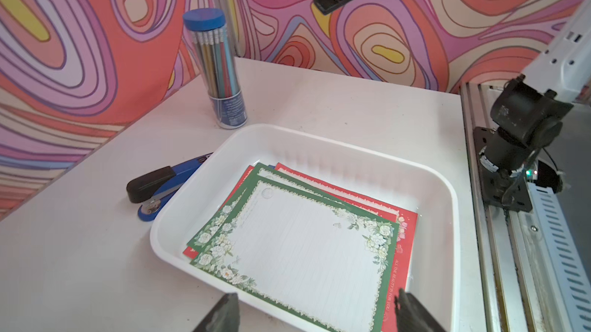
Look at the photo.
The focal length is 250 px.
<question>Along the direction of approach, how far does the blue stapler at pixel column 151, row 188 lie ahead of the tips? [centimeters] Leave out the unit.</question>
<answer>25.3</answer>
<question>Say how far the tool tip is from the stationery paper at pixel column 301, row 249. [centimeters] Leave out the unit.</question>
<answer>26.5</answer>
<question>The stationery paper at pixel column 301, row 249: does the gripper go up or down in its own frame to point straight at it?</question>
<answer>down</answer>
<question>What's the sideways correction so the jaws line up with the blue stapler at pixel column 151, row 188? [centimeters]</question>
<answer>left by 24.6</answer>
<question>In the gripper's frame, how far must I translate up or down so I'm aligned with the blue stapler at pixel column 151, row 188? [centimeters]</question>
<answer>down by 10.4</answer>
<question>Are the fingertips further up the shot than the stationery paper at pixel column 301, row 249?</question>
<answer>no</answer>
